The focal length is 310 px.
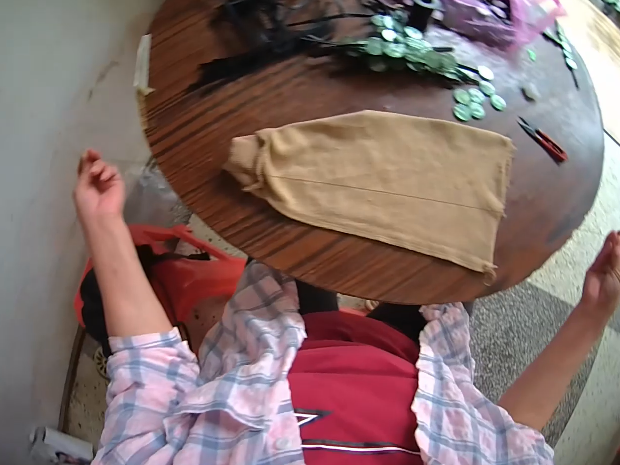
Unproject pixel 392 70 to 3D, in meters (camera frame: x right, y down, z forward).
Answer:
(0.110, -0.215, 0.357)

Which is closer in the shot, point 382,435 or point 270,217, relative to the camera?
point 382,435

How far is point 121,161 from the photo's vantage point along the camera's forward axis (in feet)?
2.837

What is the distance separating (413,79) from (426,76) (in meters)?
0.023

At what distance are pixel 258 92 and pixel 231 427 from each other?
37.7 centimetres

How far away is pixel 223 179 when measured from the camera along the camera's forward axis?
0.351m

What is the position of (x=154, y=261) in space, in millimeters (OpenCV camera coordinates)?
(-319, 61, 570)

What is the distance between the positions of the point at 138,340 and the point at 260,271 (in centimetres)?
22.5

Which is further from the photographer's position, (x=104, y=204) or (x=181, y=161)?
(x=181, y=161)

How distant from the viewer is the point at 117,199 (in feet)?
1.064

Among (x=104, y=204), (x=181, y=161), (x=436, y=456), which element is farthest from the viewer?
(x=181, y=161)

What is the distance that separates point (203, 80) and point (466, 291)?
17.45 inches

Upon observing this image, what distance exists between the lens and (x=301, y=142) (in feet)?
1.132

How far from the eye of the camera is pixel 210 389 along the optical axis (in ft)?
0.711

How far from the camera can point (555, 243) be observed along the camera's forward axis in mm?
327

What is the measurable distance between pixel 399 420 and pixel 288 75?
415mm

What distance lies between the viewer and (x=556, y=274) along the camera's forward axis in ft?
3.274

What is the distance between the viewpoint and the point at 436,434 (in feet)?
0.655

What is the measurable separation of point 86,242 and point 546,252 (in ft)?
1.955

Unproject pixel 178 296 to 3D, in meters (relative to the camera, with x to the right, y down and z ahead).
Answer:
(-0.285, 0.141, 0.611)

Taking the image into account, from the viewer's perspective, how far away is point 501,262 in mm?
326

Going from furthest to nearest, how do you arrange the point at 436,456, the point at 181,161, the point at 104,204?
the point at 181,161 → the point at 104,204 → the point at 436,456
